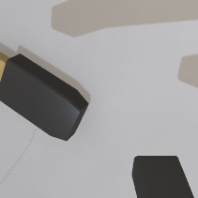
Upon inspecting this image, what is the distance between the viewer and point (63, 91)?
0.13 m

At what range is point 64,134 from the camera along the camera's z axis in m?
0.14

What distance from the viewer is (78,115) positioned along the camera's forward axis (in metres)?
0.13

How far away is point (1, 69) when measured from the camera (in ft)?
0.45

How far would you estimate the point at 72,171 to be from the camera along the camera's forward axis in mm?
151

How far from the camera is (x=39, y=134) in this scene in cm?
15.1

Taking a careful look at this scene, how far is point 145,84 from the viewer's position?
0.12m

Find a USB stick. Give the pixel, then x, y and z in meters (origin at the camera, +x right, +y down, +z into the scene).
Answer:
(34, 92), at (-0.022, -0.002, 0.133)

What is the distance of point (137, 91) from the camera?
0.13m
